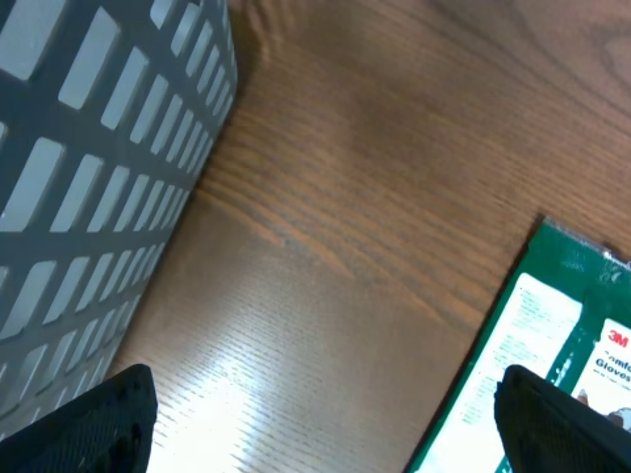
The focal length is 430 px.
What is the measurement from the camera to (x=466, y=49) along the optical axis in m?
0.324

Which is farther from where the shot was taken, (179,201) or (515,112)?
(515,112)

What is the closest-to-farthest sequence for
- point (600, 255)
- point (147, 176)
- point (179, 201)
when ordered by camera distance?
point (147, 176)
point (179, 201)
point (600, 255)

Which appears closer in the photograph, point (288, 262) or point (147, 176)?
point (147, 176)

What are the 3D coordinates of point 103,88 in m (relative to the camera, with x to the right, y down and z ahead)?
(-0.061, -0.042, 0.123)

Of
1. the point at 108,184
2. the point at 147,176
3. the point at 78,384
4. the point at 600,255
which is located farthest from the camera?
the point at 600,255

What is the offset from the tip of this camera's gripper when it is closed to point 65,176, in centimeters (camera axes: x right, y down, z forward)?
(-7.3, -5.1, 2.8)

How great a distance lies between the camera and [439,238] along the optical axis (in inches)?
12.66

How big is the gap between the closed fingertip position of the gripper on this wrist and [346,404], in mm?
245

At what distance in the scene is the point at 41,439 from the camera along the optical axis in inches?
2.46

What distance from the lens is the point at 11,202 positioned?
106 millimetres

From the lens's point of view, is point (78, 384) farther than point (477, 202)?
No

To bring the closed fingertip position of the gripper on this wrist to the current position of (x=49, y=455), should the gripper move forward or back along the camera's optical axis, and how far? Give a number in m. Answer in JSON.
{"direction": "back", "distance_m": 0.033}

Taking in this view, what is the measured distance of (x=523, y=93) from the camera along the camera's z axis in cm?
32.3

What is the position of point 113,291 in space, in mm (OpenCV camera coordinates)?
(-101, 27, 216)

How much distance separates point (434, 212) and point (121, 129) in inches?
9.33

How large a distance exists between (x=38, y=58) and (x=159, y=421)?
0.294 meters

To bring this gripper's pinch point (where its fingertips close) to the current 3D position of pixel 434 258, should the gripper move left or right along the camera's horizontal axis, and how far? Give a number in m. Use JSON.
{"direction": "right", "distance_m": 0.089}

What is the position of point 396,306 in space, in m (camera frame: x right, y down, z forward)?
(0.061, 0.053, 0.321)

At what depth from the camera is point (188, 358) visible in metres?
0.322

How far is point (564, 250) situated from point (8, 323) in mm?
338

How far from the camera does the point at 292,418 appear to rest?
0.321 m

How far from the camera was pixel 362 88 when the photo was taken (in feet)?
1.062

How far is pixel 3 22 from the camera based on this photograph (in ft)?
0.269

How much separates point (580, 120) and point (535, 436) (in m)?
0.322

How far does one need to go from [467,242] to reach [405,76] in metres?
0.135

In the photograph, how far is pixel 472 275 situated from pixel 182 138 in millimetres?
229
